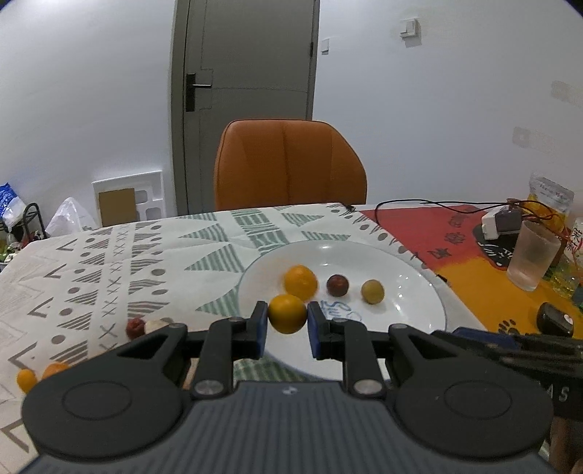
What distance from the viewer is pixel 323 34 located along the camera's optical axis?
1.339 m

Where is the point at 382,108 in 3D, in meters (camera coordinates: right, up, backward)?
(0.423, 0.614, -1.071)

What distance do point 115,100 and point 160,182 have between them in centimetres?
60.1

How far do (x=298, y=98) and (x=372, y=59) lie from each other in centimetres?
65.2

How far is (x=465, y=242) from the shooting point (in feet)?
1.559

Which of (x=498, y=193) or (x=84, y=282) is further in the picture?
(x=498, y=193)

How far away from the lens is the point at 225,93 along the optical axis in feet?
4.631

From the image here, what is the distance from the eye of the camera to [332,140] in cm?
80.8

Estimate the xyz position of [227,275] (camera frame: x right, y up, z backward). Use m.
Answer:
(-0.075, -0.039, -0.326)

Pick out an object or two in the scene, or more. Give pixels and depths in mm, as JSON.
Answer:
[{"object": "plate", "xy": [418, 287], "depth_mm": 280}]

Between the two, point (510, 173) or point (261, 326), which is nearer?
point (261, 326)

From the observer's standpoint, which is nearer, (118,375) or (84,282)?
(118,375)

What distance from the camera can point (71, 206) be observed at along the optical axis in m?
1.189

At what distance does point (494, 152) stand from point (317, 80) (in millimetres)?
1260

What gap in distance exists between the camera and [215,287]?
30.4 cm

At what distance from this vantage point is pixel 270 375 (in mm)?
211

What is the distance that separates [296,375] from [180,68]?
1647mm

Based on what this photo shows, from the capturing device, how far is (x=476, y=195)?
0.734m
